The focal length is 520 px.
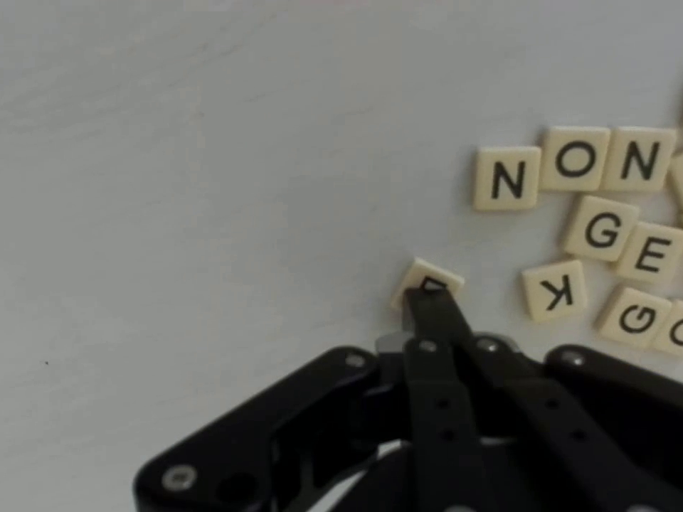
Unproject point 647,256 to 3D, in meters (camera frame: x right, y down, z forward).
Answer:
(0.098, 0.000, 0.169)

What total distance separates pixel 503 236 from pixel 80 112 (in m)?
0.14

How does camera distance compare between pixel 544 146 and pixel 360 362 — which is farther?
pixel 544 146

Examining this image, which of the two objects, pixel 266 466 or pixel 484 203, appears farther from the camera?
pixel 484 203

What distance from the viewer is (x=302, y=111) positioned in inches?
6.07

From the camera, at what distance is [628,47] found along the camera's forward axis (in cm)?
15.0

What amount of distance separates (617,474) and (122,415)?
0.17 m

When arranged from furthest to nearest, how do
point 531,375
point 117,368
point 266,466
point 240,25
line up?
1. point 117,368
2. point 240,25
3. point 531,375
4. point 266,466

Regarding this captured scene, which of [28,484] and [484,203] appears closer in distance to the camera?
[484,203]

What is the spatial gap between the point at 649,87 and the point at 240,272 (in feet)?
0.45

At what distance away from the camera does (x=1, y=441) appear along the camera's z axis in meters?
0.20

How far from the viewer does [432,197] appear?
16.4cm

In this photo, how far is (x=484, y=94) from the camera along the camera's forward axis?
15.3cm

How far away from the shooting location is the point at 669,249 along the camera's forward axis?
0.551 ft

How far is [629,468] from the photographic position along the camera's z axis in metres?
0.08

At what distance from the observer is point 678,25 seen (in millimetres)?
148

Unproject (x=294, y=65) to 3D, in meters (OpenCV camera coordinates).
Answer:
(-0.014, -0.055, 0.150)

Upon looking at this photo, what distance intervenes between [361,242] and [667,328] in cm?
11.0

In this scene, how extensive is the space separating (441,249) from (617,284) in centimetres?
6.1

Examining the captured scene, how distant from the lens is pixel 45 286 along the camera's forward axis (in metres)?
0.17

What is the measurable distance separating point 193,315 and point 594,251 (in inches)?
5.26

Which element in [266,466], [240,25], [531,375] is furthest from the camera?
[240,25]

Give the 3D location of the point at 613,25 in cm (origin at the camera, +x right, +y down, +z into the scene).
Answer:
(7.6, -6.5, 14.8)
